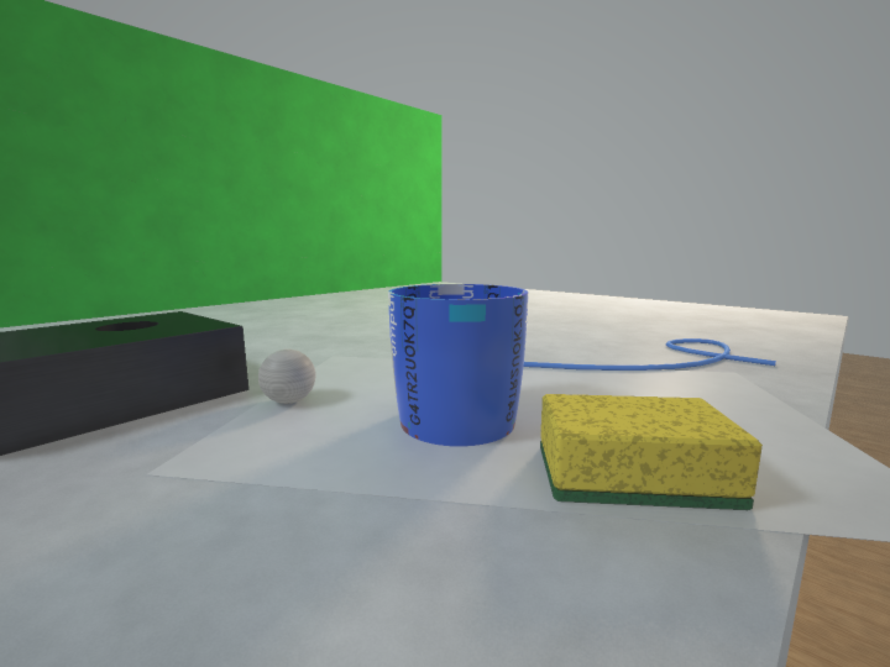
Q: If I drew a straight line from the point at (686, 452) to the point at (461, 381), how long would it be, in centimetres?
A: 12.1
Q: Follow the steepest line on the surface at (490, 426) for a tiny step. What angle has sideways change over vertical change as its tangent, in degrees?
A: 7
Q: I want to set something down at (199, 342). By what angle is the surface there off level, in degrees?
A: 90
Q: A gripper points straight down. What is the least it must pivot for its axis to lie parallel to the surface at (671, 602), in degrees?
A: 90
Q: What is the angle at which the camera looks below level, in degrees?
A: 12
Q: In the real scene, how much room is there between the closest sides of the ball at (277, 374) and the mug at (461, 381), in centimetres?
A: 7.3
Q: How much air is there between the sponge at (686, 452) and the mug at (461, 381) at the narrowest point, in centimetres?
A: 2.2
